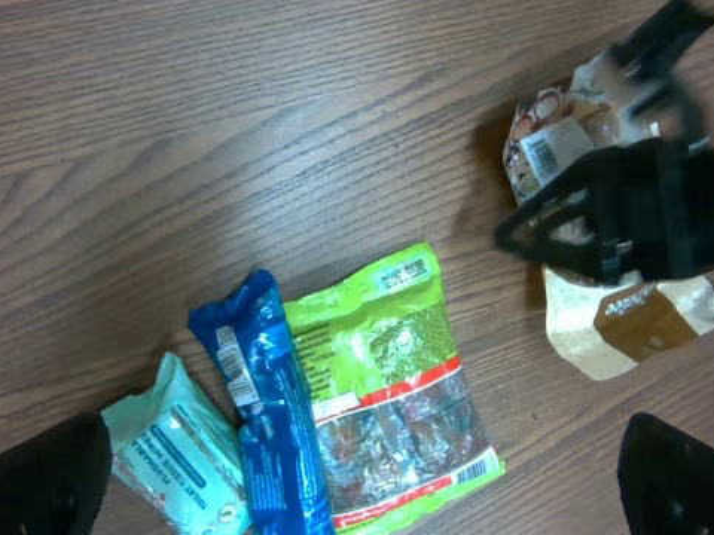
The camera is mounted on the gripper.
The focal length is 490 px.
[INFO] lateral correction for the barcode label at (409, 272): right
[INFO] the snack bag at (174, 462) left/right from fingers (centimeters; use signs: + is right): -10.6
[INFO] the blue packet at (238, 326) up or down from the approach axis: down
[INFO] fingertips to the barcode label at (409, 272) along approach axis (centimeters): 22.6
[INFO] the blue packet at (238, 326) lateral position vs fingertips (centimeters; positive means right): -6.9
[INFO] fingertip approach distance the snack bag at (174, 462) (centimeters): 13.1
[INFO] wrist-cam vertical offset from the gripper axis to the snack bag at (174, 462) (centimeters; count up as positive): -15.3
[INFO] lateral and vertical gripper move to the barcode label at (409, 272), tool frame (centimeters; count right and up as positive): 3.6, -7.6
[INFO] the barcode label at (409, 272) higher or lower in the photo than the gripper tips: higher
